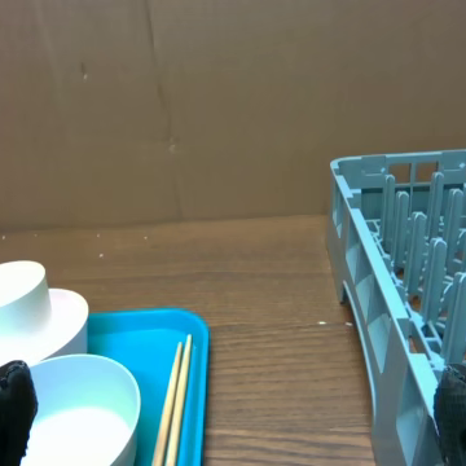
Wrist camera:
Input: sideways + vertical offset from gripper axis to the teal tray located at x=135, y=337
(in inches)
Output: left by 3.8, down by 7.4
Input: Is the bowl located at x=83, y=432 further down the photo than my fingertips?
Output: yes
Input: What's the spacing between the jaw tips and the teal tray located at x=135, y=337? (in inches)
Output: 12.9
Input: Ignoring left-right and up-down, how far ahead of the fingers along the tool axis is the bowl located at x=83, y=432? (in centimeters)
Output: 14.1
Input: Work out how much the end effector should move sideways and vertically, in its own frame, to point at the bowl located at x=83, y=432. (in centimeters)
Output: left by 10.9, down by 18.7
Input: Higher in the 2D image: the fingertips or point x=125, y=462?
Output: the fingertips
